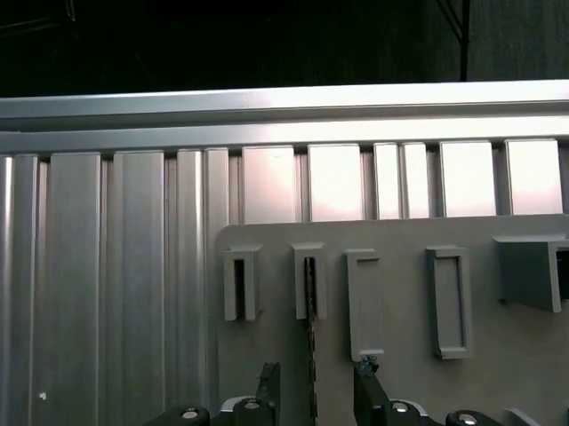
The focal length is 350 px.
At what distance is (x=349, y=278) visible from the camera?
191 mm

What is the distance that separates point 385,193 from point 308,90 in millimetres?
78

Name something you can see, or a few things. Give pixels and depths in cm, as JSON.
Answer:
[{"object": "grey holder", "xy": [400, 354], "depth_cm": 19.8}]

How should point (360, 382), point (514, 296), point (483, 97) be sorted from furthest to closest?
point (483, 97)
point (514, 296)
point (360, 382)

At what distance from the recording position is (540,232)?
0.20 meters

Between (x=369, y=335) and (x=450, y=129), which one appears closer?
(x=369, y=335)

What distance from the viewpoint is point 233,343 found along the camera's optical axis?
201mm

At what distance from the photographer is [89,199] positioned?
21.3cm

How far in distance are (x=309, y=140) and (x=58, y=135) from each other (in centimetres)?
15.5

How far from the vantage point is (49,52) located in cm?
109.8

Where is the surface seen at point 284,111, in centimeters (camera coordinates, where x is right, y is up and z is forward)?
(0.1, 6.5, 21.5)

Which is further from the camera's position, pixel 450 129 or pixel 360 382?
pixel 450 129

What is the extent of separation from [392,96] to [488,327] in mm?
146

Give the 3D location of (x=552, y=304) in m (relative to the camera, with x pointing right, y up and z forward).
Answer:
(0.125, -0.040, 0.161)

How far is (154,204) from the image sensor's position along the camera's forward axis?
0.21m

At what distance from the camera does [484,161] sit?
211 mm

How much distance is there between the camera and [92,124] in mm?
218

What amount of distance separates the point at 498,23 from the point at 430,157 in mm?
1157
